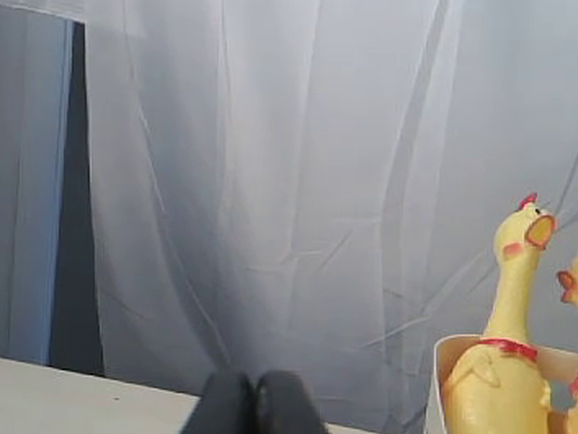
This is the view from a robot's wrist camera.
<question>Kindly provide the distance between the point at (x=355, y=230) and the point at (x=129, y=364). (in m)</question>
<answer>0.400 metres</answer>
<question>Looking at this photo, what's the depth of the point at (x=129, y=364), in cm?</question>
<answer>109.4 centimetres</answer>
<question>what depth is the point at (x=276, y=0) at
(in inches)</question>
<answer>33.1 inches</answer>
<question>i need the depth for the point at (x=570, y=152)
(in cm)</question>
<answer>82.9 centimetres</answer>
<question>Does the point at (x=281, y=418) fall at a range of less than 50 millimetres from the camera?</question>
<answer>no</answer>
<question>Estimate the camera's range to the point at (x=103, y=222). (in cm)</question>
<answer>103.3 centimetres</answer>
